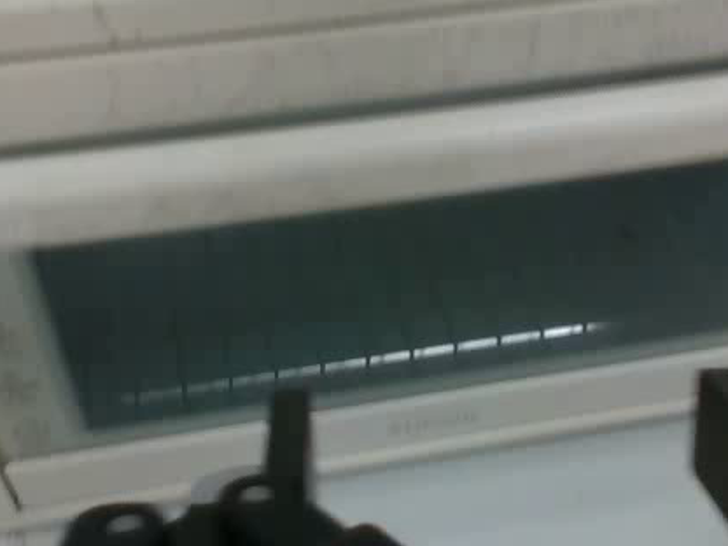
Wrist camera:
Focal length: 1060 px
Going straight from the surface at (121, 104) to the surface at (345, 46) covers 65 mm.
The image puts the surface at (639, 471) at a depth of 531 mm.
From the viewpoint of this photo, the surface at (590, 392) is 507 mm away.
